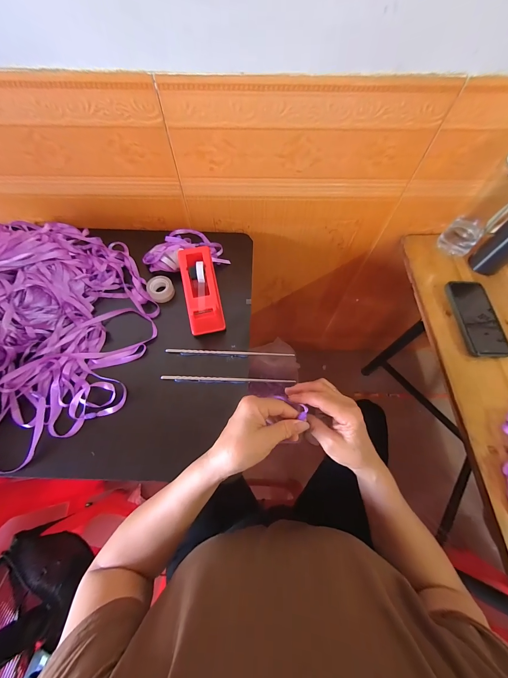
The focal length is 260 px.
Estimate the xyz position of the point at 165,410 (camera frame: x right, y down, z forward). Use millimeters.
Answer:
(-156, 124, 449)

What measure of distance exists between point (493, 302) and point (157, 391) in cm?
68.3

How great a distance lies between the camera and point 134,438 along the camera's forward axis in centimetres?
41.9

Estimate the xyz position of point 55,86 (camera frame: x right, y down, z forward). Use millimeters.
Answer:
(-296, -376, 382)

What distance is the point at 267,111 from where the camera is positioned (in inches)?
16.05

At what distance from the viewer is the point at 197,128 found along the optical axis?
1.403 ft

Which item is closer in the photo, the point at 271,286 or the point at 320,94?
the point at 320,94

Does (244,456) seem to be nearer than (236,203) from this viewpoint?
Yes

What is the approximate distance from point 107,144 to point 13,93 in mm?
125

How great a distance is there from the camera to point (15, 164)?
483mm

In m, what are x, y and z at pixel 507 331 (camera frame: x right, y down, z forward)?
(0.497, -0.015, 0.504)

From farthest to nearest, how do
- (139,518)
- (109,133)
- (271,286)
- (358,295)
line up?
(358,295) → (271,286) → (109,133) → (139,518)

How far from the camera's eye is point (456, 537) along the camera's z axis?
846 millimetres

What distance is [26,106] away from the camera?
0.401 meters

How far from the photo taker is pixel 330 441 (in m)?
0.326

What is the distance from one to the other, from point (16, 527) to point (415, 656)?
3.250ft

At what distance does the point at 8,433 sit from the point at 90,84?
1.816 feet

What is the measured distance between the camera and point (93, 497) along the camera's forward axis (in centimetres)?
101.7

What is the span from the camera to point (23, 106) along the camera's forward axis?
1.310 feet

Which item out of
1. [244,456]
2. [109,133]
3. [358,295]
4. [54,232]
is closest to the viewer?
[244,456]

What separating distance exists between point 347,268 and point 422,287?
23.7 centimetres

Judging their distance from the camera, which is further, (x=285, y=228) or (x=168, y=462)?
(x=285, y=228)

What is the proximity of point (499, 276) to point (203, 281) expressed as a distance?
2.096 feet
